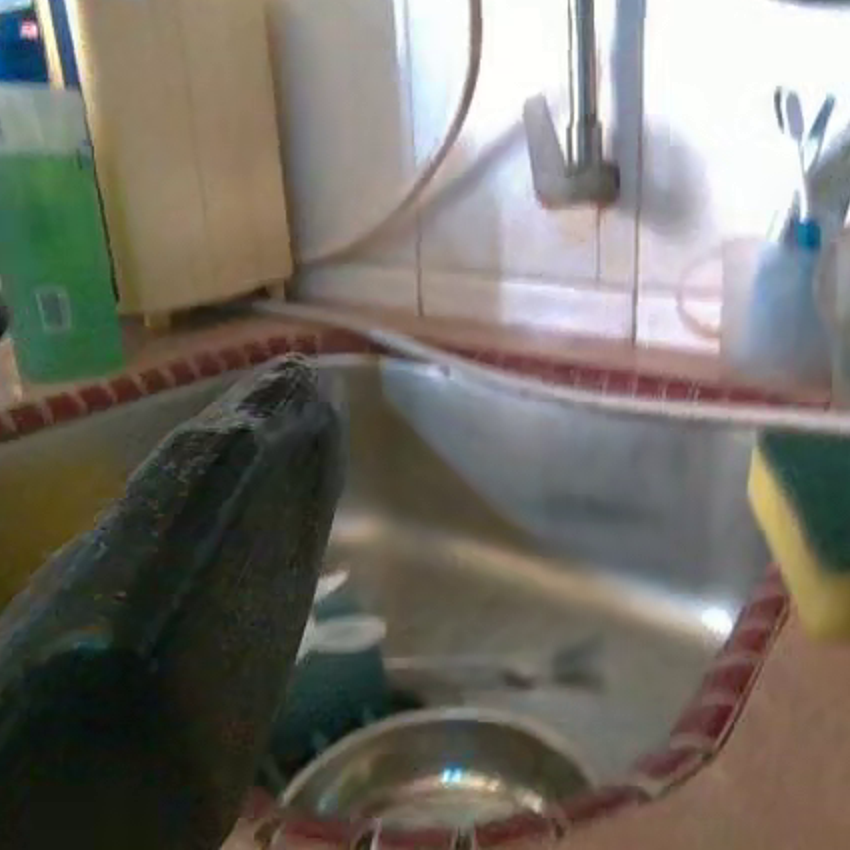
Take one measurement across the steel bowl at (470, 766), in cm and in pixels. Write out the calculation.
Real size ≈ 12.4 cm
Endpoints: (299, 774), (579, 761)
Size in the image = √((579 - 299)² + (774 - 761)²) = 280 px
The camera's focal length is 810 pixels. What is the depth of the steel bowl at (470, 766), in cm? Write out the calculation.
Distance = focal length × real size / size in the image = 810 × 12.4 / 280 = 35.9 cm
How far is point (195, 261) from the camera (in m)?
0.58
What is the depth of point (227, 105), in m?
0.60
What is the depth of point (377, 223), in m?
0.65
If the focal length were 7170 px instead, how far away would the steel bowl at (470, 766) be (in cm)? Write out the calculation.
Distance = focal length × real size / size in the image = 7170 × 12.4 / 280 = 317.5 cm
